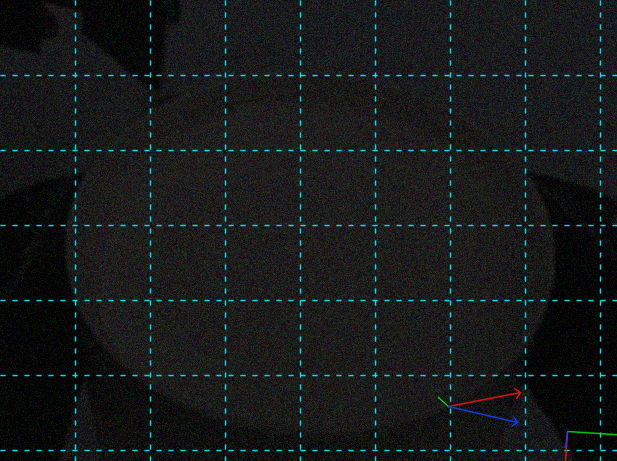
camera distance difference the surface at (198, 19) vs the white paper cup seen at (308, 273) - 0.42 meters.
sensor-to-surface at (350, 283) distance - 0.08 meters.
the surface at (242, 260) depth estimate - 0.08 meters.
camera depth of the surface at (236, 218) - 0.09 meters.
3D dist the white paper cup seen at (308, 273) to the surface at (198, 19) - 0.45 meters.
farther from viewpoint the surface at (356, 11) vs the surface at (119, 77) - The surface at (356, 11).
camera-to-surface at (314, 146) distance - 0.09 meters.
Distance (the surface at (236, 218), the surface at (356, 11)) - 0.45 meters.
